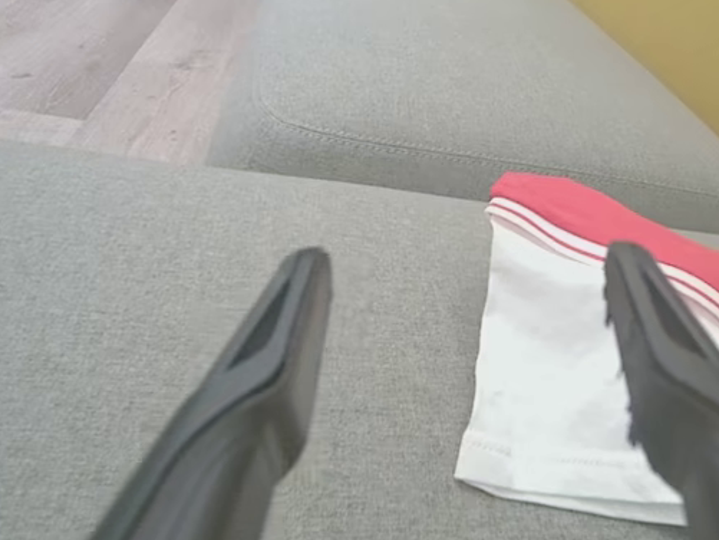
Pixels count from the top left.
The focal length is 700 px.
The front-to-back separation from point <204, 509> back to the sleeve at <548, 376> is 20.9 centimetres.
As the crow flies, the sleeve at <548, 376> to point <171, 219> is 21.4 centimetres.
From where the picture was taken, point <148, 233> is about 36.7 centimetres away.
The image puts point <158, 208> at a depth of 39.1 centimetres.
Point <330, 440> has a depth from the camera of 26.6 centimetres.
